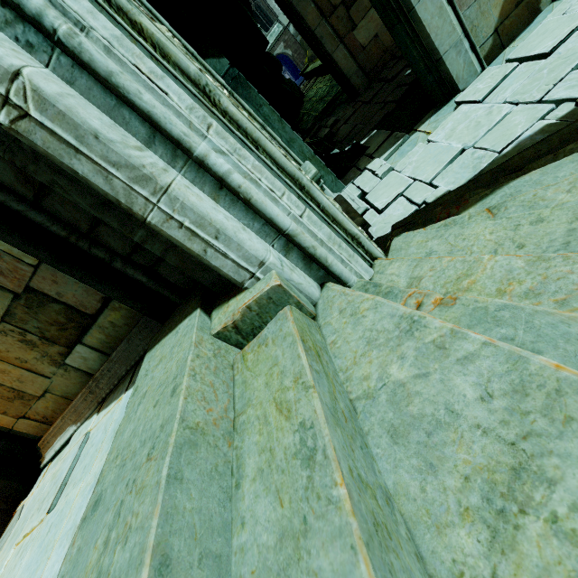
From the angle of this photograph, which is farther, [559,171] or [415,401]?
[559,171]

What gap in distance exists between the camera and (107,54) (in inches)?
55.7

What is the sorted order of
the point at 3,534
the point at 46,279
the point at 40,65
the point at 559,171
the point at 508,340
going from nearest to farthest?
the point at 508,340, the point at 40,65, the point at 559,171, the point at 46,279, the point at 3,534

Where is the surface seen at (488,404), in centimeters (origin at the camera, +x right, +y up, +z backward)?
(63, -37, -92)

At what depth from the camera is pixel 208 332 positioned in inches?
73.5

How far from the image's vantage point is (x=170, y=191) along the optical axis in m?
1.48

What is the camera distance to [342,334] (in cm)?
159

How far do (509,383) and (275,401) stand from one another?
2.86ft

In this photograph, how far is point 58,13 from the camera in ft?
4.33

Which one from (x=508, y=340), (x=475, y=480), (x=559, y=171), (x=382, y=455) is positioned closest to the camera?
(x=475, y=480)

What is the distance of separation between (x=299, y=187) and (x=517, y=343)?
1.59 metres

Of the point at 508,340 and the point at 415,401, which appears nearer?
the point at 415,401

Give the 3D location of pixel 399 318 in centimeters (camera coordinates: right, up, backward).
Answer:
(52, -14, -137)

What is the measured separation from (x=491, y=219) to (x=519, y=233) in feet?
0.87

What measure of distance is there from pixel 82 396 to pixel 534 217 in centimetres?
500

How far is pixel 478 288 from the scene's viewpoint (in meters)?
1.65

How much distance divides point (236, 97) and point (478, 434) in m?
6.21

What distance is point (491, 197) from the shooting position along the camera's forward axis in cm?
261

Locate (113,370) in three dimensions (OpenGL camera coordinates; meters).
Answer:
(-2.12, -0.98, -3.48)

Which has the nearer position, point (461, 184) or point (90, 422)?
point (90, 422)

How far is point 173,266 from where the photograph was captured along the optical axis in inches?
90.9

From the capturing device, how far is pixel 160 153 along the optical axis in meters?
1.55

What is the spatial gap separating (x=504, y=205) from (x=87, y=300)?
13.1 feet
